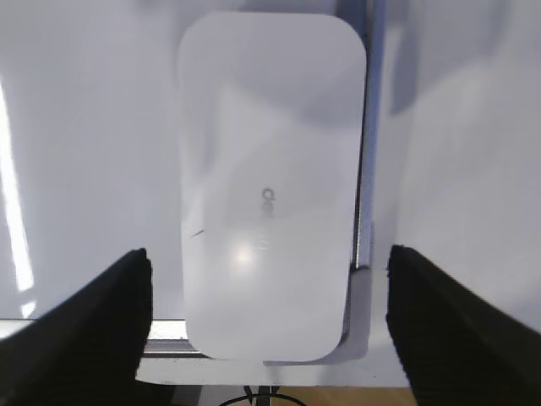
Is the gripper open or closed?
The gripper is open, with a wide gap between its black fingers.

Find the distance between the grey frame rail near [371, 127] and the camera. Measure in centimeters. Round it.
approximately 17 cm

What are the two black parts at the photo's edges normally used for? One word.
Gripping

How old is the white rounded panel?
The photo can't tell us how old it is.

